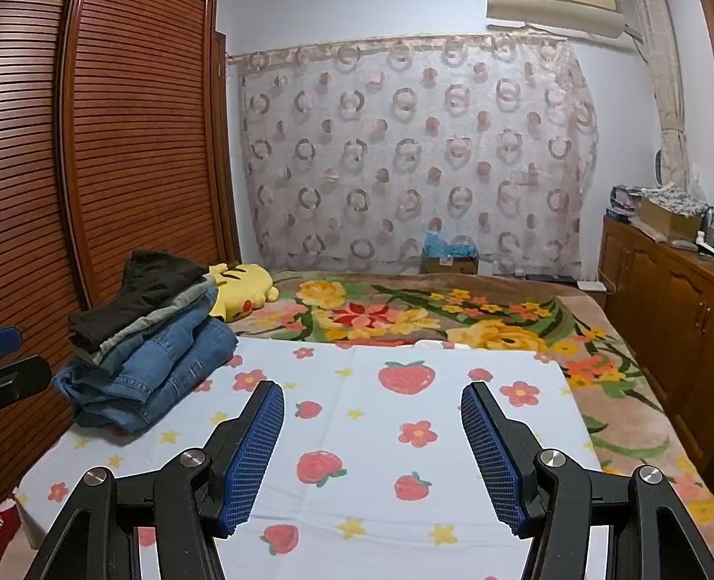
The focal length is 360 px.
For this image, is the camera closer to the spot at [551, 14] or not, when compared with the spot at [485, 322]? Write 1 for yes and 0 for no.

0

For this image, is the camera closer to the spot at [416, 486] or not, when compared with the spot at [154, 174]? Write 1 for yes and 0 for no.

1

For this image, is the camera closer to the spot at [146, 58] or not, when compared with the spot at [664, 353]? Write 1 for yes and 0 for no.

1

How far is it from the spot at [154, 174] over to the spot at [551, 14]? Tell me briefly.

My estimate is 2166 millimeters.

How far apart, point to point, are the spot at [485, 322] and the spot at [416, 486]? Tell me briefly.

Around 852 millimeters, point to point.

The spot at [149, 231] — depth? Tell me briefly.

1101 millimeters from the camera.

